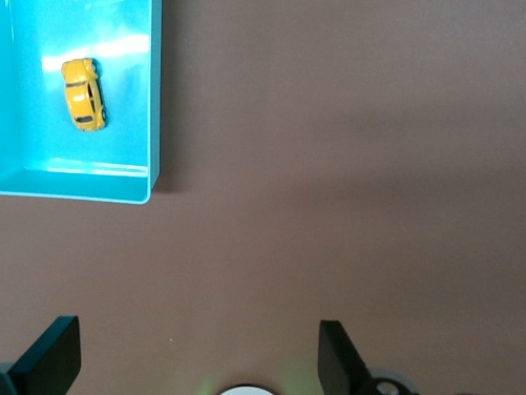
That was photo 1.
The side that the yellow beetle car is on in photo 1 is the left.
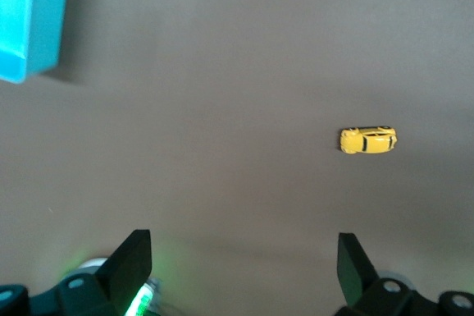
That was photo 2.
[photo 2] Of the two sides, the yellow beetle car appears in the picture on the right.
